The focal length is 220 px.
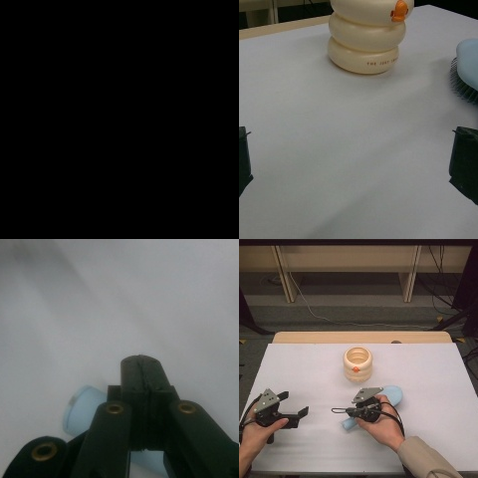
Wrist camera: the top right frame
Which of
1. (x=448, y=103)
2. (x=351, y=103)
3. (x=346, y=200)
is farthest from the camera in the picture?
(x=448, y=103)

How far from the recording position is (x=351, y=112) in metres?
0.24

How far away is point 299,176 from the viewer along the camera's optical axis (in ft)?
0.57

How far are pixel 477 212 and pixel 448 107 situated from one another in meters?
0.13

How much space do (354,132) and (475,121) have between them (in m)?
0.15

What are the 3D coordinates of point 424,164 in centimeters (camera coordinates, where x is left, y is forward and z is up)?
(-6.0, 20.6, -4.2)

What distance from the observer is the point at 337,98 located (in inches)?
10.20

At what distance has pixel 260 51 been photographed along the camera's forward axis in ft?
1.04

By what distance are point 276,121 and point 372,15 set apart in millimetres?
160

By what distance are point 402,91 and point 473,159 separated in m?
0.22

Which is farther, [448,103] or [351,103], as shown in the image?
[448,103]

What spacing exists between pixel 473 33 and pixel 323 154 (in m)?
0.45

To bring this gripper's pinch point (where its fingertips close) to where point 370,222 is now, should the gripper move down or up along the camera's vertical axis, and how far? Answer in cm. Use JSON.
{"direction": "down", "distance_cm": 6.7}

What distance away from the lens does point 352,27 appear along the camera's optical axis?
0.26 metres

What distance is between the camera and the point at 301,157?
7.45 inches

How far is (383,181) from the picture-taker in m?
0.18

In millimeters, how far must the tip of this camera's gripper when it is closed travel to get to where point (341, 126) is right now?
113

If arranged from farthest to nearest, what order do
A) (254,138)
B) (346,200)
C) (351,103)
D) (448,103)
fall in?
(448,103) → (351,103) → (254,138) → (346,200)

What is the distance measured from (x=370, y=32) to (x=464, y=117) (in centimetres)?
14.9

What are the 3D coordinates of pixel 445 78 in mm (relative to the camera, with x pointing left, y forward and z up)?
(-125, 332, 60)

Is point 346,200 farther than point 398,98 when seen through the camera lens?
No

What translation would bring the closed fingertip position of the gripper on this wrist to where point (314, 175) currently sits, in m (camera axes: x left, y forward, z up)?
(0.033, 0.064, -0.040)

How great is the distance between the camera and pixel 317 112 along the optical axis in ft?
0.77

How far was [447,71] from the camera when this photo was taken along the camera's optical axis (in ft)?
1.14

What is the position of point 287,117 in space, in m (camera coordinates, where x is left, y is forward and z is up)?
(0.076, 0.224, 0.003)

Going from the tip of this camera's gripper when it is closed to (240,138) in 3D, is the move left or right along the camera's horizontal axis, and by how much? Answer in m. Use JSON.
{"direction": "left", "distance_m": 0.039}
